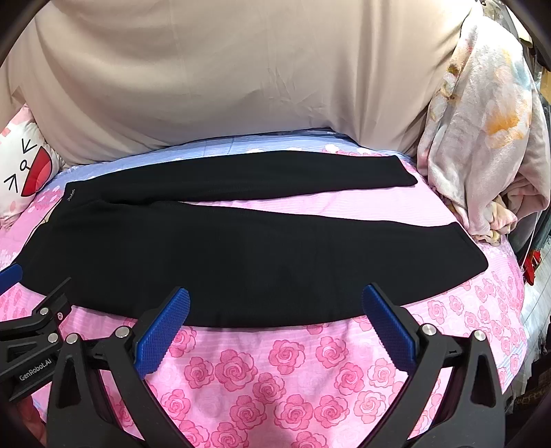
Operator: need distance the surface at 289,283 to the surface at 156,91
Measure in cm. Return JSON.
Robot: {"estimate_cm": 45.0}
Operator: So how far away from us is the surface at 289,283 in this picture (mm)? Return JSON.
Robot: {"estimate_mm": 217}
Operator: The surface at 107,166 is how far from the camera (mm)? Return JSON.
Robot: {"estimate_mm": 475}
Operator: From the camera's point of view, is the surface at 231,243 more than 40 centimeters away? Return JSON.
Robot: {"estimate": false}
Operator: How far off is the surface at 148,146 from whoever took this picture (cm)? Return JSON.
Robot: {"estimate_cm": 49.0}
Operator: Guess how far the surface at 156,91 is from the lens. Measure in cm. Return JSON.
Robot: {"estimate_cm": 33.3}
